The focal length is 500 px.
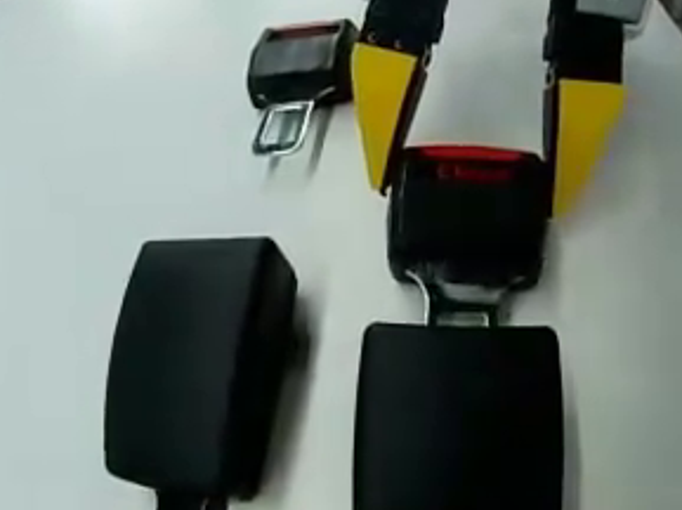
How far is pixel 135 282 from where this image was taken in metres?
0.15

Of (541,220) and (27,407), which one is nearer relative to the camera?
(541,220)

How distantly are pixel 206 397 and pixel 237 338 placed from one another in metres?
0.02

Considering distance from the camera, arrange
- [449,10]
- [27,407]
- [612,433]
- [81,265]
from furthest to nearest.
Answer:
[449,10] > [81,265] > [27,407] > [612,433]

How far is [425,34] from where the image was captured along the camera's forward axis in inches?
5.91

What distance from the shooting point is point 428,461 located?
10.0 centimetres

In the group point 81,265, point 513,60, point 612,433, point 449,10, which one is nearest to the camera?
point 612,433

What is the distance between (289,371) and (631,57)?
236 millimetres

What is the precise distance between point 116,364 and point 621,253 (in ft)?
0.57

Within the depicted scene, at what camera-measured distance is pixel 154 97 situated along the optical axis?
0.27 m

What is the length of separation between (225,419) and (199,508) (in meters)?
0.03

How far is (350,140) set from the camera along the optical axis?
0.21m

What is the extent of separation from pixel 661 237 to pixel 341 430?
136 millimetres

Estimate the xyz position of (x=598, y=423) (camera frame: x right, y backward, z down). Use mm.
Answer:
(76, -128, 51)

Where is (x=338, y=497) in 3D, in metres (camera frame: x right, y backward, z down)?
(-0.003, -0.133, 0.070)

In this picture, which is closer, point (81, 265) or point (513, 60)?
point (81, 265)

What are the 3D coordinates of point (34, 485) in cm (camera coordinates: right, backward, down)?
(-12.5, -15.3, 8.3)

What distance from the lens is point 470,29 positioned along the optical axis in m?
0.26

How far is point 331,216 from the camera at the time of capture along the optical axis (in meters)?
0.19

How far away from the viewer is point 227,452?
12.4 centimetres

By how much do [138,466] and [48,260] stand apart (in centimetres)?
13.4

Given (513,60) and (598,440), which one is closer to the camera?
(598,440)

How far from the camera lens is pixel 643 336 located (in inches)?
5.52
